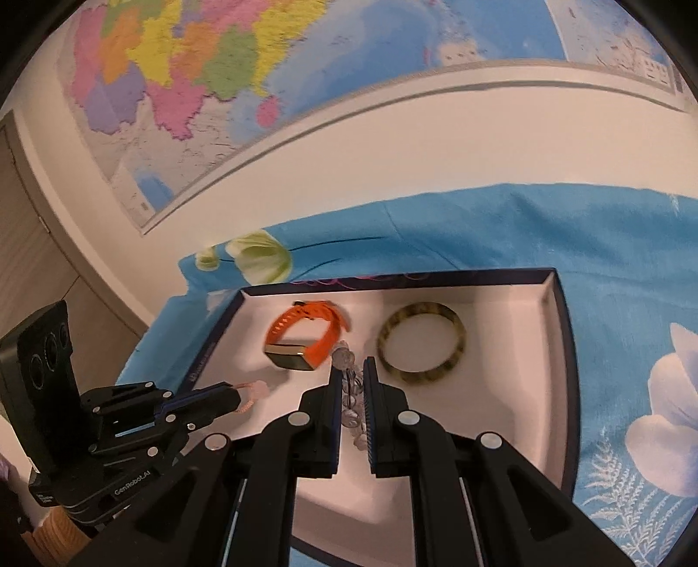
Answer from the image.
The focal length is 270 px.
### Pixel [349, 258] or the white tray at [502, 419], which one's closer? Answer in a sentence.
The white tray at [502, 419] is closer.

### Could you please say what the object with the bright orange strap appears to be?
It appears to be a wristwatch or fitness band.

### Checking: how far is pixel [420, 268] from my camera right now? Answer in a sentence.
It's 256 millimetres away.

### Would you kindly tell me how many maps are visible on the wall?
There is one map visible on the wall.

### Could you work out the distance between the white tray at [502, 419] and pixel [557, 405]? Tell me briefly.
Somewhere around 34 millimetres.

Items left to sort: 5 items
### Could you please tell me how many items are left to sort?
5 items

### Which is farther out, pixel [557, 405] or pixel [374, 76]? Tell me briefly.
Farther: pixel [374, 76]

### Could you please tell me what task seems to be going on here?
A gripper appears to be handling small accessories in a shallow open box.

